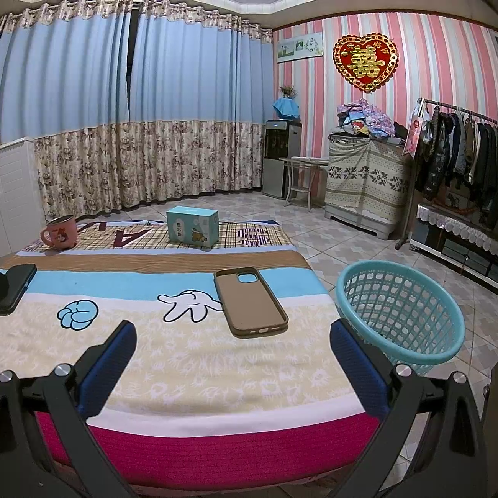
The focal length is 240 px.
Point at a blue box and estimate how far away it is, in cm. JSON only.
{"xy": [189, 225], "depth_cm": 49.0}
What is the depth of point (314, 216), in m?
2.31
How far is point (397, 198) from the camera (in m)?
1.63
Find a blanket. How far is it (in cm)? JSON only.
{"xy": [206, 408], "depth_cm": 17.9}
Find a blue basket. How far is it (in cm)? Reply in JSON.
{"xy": [400, 310], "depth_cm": 39.2}
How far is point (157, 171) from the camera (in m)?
2.42
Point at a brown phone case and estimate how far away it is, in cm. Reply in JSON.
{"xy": [253, 312], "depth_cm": 30.7}
